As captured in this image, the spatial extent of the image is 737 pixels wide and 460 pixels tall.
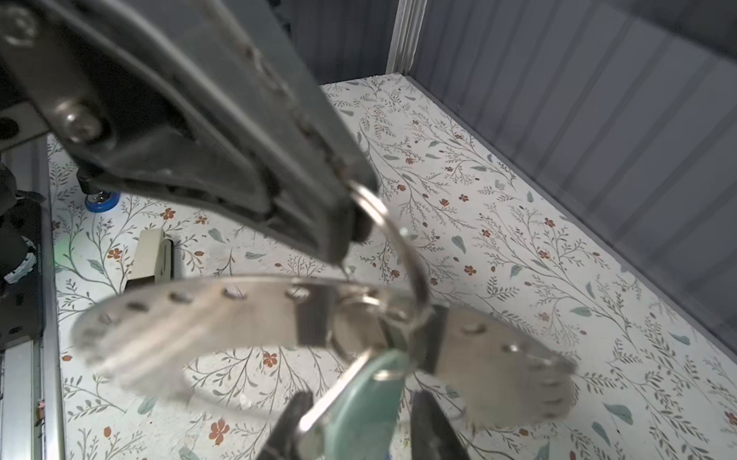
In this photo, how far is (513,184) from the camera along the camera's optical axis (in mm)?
645

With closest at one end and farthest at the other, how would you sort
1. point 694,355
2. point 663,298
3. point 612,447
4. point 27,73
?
1. point 27,73
2. point 612,447
3. point 694,355
4. point 663,298

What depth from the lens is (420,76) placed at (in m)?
0.871

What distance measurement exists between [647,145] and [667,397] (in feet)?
1.049

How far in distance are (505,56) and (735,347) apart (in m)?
0.546

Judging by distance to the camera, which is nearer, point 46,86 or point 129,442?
point 46,86

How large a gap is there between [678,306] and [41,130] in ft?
2.319

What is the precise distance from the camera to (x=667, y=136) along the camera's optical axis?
0.491m

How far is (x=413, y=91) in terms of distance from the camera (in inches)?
31.86

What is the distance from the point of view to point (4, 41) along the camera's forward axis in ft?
0.195

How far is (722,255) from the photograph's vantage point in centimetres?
48.4

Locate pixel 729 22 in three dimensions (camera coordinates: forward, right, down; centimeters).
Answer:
(40.4, 42.4, -22.9)

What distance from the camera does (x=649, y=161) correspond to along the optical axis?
1.705 feet

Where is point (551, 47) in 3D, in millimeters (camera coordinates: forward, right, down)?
(580, 309, -291)

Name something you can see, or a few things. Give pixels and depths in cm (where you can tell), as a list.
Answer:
- mint-tagged key (362, 441)
- keyring (218, 323)
- table (531, 187): 64.4 cm

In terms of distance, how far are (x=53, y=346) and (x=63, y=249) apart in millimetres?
120

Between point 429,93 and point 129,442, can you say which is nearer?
point 129,442

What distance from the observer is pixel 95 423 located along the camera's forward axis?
0.323m
